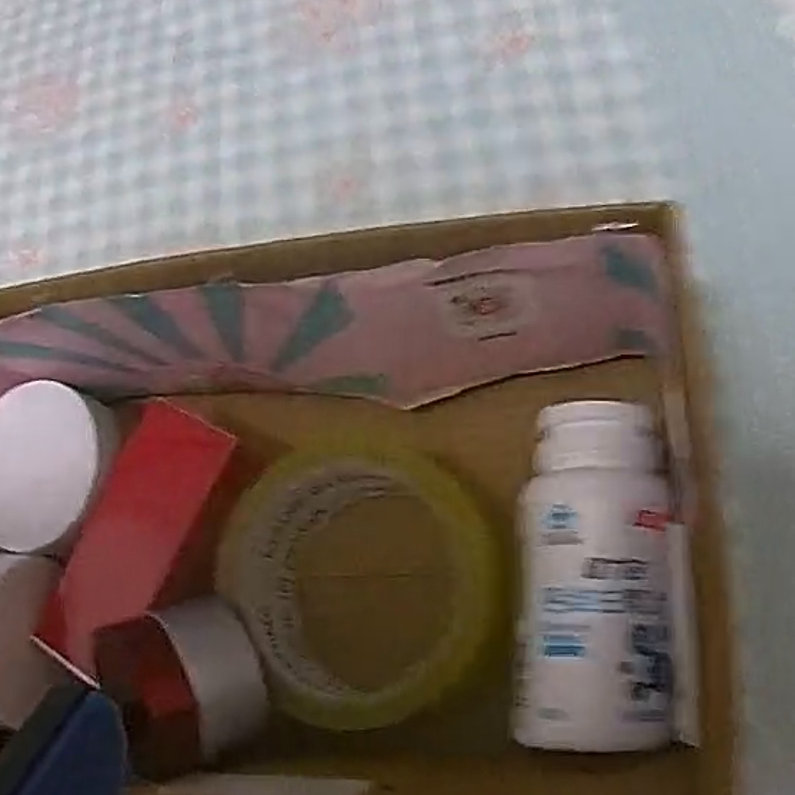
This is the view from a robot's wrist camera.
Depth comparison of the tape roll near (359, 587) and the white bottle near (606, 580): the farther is the tape roll.
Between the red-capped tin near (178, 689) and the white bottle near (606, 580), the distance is 14.1 centimetres.
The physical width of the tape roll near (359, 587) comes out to 9.2 centimetres.
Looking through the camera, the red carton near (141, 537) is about 31.1 centimetres away.
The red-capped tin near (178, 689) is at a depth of 27.1 centimetres.
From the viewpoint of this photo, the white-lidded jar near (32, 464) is 32.2 centimetres away.
